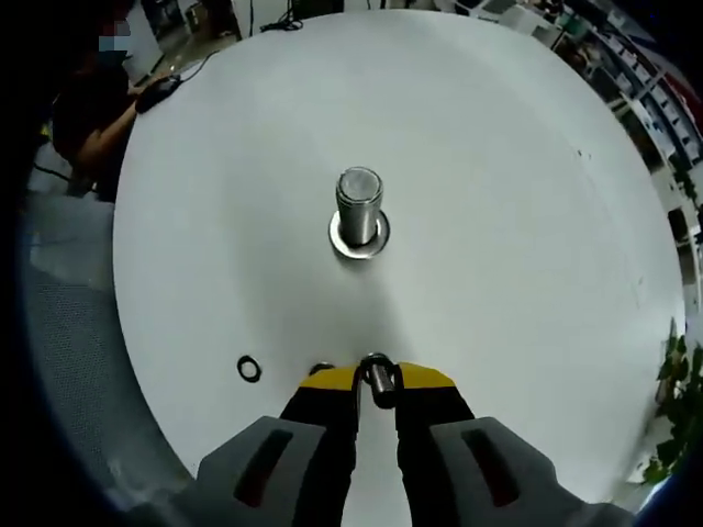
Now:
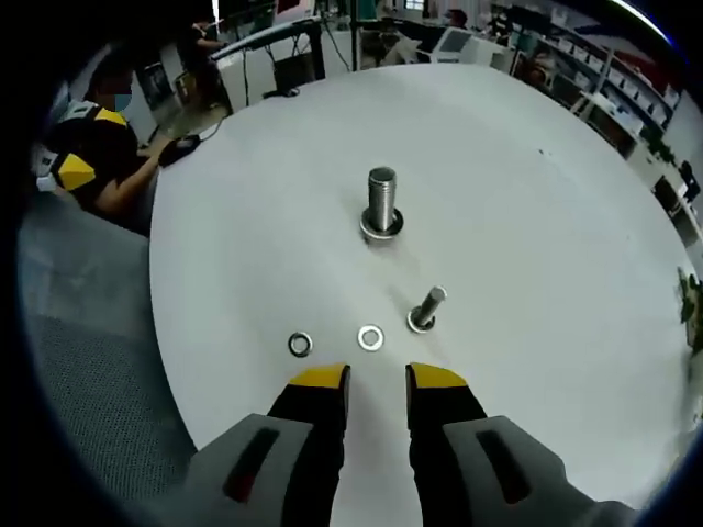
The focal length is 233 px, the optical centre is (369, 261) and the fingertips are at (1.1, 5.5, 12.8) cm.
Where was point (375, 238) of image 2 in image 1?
[348, 257]
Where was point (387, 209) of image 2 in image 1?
[366, 224]
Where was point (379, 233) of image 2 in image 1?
[355, 249]
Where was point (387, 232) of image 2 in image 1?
[366, 247]
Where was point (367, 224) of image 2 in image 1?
[339, 238]
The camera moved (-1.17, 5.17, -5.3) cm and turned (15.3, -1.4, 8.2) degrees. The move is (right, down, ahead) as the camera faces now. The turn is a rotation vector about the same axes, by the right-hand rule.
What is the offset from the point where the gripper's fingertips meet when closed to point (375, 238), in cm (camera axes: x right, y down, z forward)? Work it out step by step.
Match in image 1: (348, 257)
Lens distortion: small
Corrected for the turn = (348, 257) rotated by (-15.3, 1.4, -8.2) degrees = (357, 323)
Shift in y = 323 - 238 = 85 px
Pixels from centre = 323 - 261 = 62 px
Depth = (focal length · move down - pixels from centre · move ahead) / shift = (233 · 5.17 - 62 · (-5.3)) / 85 = (1204.61 - (-328.6)) / 85 = 1533.21 / 85 = 18.0 cm
Right of the camera = (x - centre x) · depth / focal length = (375 - 369) · 18.0 / 233 = 0.5 cm
Down from the camera = (y - centre y) · depth / focal length = (238 - 261) · 18.0 / 233 = -1.8 cm
From the fingertips = (right, down, depth) - fingertips = (0.5, -1.8, 18.0) - (1.1, 5.5, 12.8) = (-0.6, -7.3, 5.2) cm
Would closing now pinch that exact spot? no
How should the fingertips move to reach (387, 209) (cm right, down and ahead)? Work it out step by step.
Match in image 1: (366, 224)
Lens distortion: small
Corrected for the turn = (366, 224) rotated by (-15.3, 1.4, -8.2) degrees = (371, 287)
Shift in y = 287 - 209 = 78 px
Pixels from centre = 287 - 261 = 26 px
Depth = (focal length · move down - pixels from centre · move ahead) / shift = (233 · 5.17 - 26 · (-5.3)) / 78 = (1204.61 - (-137.8)) / 78 = 1342.41 / 78 = 17.2 cm
Right of the camera ≈ 1.3 cm
Down from the camera ≈ -4.0 cm
From the fingertips = (right, down, depth) - fingertips = (1.3, -4.0, 17.2) - (1.1, 5.5, 12.8) = (0.2, -9.5, 4.4) cm
Would closing now pinch that exact spot? no
